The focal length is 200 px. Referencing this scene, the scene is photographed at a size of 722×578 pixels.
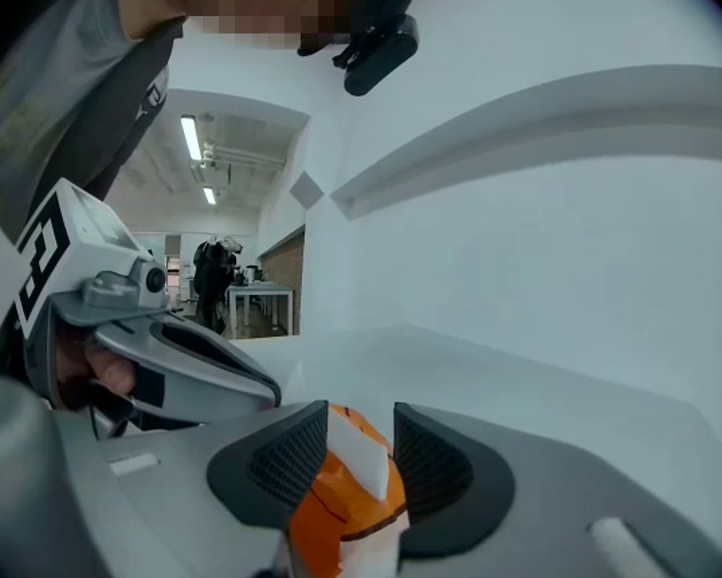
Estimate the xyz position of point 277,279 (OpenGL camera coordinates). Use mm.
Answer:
(-1566, 188, -3639)

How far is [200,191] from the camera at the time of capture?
4.385 meters

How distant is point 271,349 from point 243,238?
5.731 meters

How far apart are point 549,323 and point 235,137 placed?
4.302 metres

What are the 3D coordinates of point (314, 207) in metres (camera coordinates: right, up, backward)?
(-0.348, 0.618, -1.462)

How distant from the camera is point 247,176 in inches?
154.39

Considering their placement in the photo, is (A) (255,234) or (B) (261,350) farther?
(A) (255,234)

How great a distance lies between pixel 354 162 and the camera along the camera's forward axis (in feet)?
3.409

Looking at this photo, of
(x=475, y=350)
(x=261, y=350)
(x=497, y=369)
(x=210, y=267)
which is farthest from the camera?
(x=210, y=267)

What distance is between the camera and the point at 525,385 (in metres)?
0.342

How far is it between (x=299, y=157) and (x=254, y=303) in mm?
4571

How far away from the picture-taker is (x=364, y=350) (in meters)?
0.564

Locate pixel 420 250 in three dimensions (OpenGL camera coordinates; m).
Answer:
(0.259, 0.172, -0.858)

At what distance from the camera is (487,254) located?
0.607 m

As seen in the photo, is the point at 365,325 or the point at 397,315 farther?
the point at 365,325

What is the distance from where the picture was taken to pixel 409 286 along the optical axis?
35.73 inches

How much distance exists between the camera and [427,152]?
0.744 meters

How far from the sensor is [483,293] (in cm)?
61.6

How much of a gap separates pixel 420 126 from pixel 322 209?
0.831 m

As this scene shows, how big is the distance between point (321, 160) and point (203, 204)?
5.359 metres

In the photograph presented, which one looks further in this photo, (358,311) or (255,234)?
(255,234)

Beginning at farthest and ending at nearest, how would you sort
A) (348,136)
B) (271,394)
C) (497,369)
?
(348,136)
(497,369)
(271,394)

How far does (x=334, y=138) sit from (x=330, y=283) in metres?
1.040
